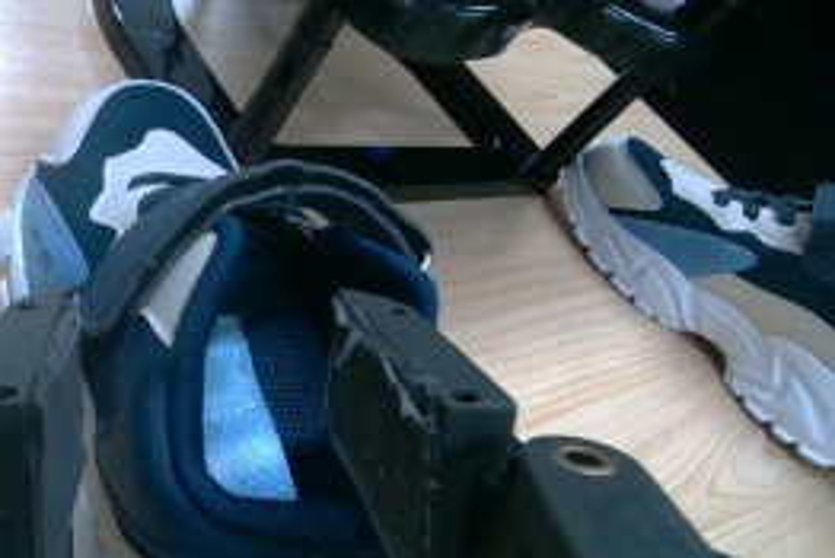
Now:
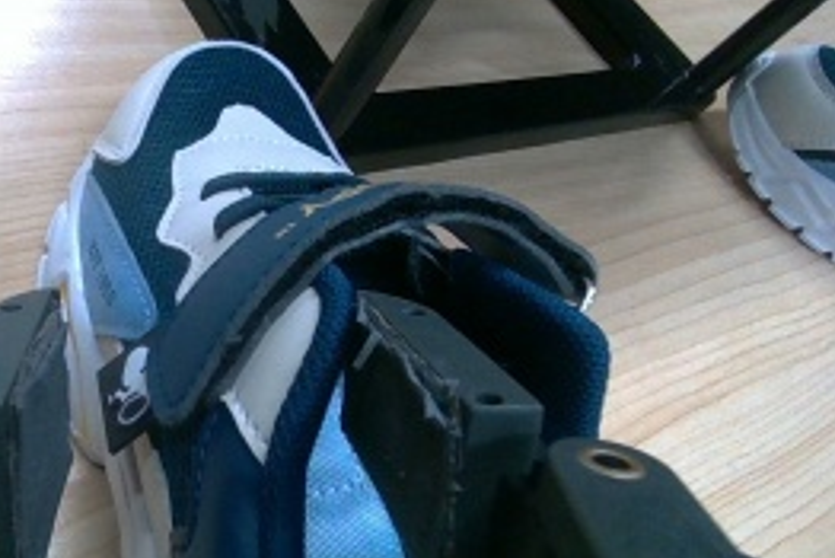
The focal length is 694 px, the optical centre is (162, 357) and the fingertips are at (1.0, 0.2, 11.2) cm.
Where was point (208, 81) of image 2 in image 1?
[136, 109]
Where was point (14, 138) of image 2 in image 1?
out of view
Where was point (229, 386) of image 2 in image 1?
[147, 302]
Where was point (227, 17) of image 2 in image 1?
[155, 75]
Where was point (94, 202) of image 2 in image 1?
[36, 196]
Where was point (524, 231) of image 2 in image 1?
[375, 206]
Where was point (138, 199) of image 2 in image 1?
[75, 191]
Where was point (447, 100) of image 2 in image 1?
[339, 157]
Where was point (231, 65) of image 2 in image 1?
[154, 99]
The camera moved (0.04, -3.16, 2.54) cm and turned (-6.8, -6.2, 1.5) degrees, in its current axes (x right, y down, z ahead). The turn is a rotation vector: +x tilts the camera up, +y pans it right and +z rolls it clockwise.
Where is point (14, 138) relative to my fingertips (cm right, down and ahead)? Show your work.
Same point in image 1: out of view, so can't triangulate
Depth: about 22.2 cm
Right of the camera = (x - centre x) * depth / focal length = (14 - 162) * 22.2 / 694 = -4.7 cm
Down from the camera = (y - centre y) * depth / focal length = (138 - 357) * 22.2 / 694 = -7.0 cm
From the fingertips = (right, down, depth) - fingertips = (-4.7, -7.0, 22.2) - (1.0, 0.2, 11.2) = (-5.7, -7.2, 11.0) cm
Between the fingers? no
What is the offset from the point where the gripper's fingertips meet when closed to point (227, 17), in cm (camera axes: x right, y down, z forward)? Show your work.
Same point in image 1: (155, 75)
Lens distortion: small
Corrected for the turn = (155, 75) rotated by (6.8, 6.2, -1.5) degrees = (223, -29)
Disparity in y = -29 - 17 = -46 px
Pixels from centre = -29 - 357 = -386 px
Depth = (focal length * move down - pixels from centre * move ahead) / disparity = (694 * (-3.16) - (-386) * 2.54) / (-46) = (-2193.04 - (-980.44)) / (-46) = -1212.6 / (-46) = 26.4 cm
Right of the camera = (x - centre x) * depth / focal length = (227 - 162) * 26.4 / 694 = 2.5 cm
Down from the camera = (y - centre y) * depth / focal length = (17 - 357) * 26.4 / 694 = -12.9 cm
From the fingertips = (right, down, depth) - fingertips = (2.5, -12.9, 26.4) - (1.0, 0.2, 11.2) = (1.5, -13.1, 15.2) cm
Between the fingers? no
